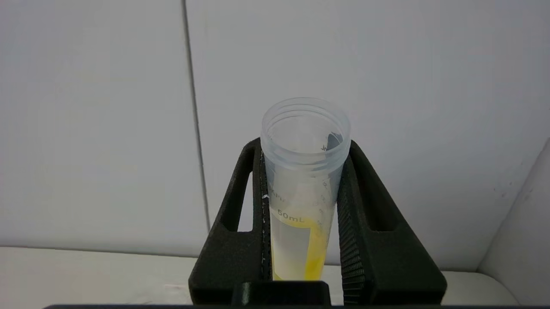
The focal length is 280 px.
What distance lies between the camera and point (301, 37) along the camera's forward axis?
0.875 ft

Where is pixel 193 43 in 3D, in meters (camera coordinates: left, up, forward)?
(0.082, 0.112, 0.272)

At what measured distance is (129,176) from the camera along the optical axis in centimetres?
35.2

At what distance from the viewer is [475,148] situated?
31.9 cm

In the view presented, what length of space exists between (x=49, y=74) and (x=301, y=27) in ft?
0.868

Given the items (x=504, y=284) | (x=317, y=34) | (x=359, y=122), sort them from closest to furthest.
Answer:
(x=317, y=34)
(x=359, y=122)
(x=504, y=284)

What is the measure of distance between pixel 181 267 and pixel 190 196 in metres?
0.106

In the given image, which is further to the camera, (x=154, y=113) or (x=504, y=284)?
(x=504, y=284)

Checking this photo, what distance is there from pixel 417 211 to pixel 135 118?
36.6 cm

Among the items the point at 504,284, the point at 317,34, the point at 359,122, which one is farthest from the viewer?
the point at 504,284

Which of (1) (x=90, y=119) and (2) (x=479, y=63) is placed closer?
(2) (x=479, y=63)

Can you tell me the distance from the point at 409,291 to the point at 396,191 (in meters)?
0.310

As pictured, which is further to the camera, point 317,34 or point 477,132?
point 477,132

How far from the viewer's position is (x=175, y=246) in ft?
1.345

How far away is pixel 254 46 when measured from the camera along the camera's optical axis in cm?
27.2

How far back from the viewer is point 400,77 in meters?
0.282

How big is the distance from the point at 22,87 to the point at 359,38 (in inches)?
14.00

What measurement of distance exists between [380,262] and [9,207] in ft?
1.652

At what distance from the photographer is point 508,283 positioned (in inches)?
14.49

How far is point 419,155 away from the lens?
326mm

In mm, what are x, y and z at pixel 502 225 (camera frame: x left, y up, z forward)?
(-304, -92, 375)

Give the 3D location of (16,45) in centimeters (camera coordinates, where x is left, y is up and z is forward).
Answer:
(25.9, 11.2, 27.7)

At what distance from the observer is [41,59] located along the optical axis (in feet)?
0.928
